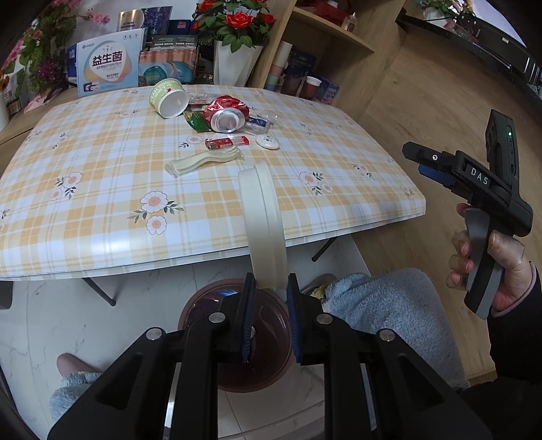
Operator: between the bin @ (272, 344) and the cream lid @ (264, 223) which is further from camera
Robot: the bin
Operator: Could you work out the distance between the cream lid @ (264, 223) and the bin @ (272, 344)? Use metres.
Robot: approximately 0.550 m
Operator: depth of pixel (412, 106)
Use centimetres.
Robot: approximately 60.9 cm
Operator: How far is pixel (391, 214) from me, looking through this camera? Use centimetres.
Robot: approximately 43.4 cm
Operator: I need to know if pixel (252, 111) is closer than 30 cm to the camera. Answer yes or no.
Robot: no
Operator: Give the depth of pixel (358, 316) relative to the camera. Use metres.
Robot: approximately 0.404 m
